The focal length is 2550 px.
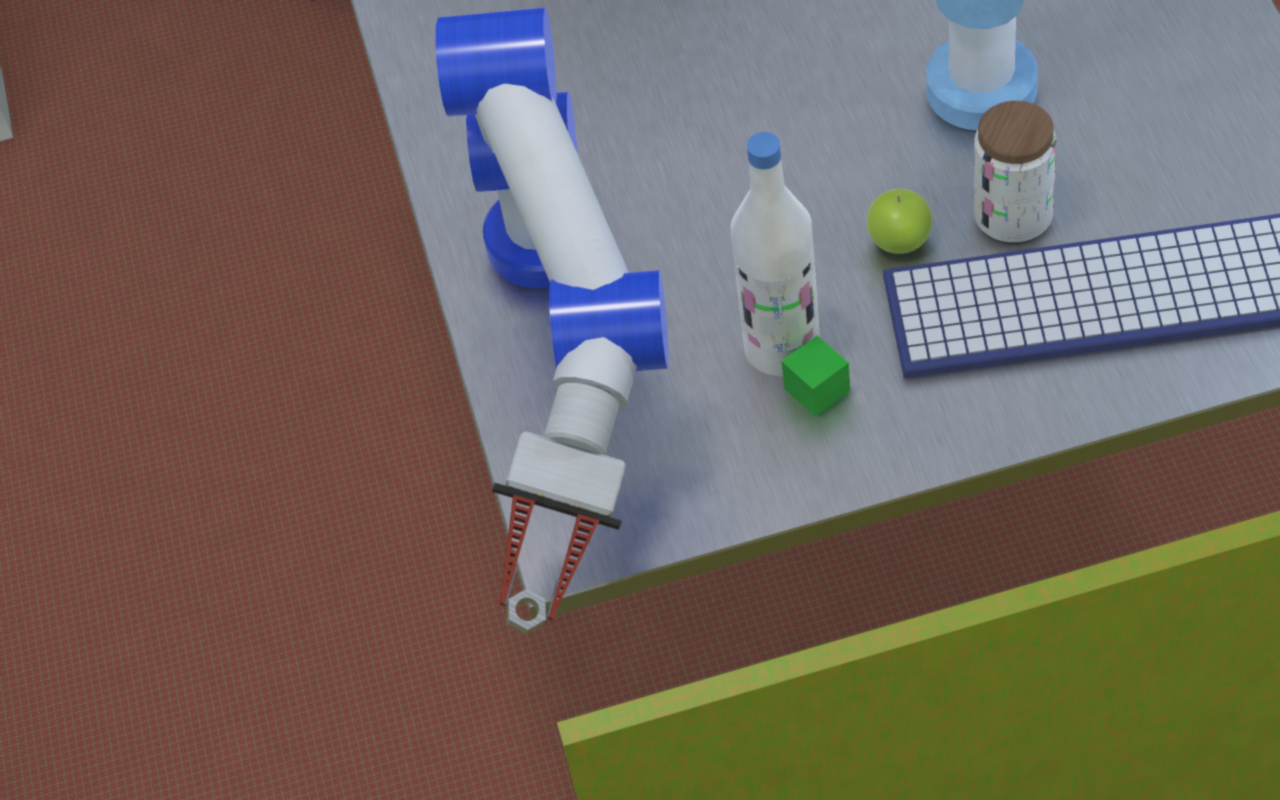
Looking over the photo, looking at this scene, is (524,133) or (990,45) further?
(990,45)

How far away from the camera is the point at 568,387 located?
2266mm

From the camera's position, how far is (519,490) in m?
2.244

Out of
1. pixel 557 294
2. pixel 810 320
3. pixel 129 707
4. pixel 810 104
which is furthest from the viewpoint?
pixel 129 707

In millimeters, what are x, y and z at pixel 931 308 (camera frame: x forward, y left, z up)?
(2520, -289, 91)

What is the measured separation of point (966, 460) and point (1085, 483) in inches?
34.19

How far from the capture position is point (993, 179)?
2.506 m

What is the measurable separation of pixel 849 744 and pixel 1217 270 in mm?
791

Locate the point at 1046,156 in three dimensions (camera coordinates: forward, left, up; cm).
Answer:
(248.8, -39.7, 23.8)

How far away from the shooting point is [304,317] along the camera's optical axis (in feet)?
11.646

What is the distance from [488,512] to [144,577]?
0.457 meters

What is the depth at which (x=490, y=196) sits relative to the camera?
2687mm

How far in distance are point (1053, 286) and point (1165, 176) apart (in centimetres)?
19.6

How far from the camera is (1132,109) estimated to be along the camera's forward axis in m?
2.667

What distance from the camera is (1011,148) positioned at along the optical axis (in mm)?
2475

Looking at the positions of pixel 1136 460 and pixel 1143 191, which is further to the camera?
pixel 1136 460

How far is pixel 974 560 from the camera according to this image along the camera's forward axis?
10.526 feet

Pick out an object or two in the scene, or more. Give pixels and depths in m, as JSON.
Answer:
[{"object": "nut", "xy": [531, 599], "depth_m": 2.215}, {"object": "bottle", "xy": [773, 262], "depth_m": 2.367}]
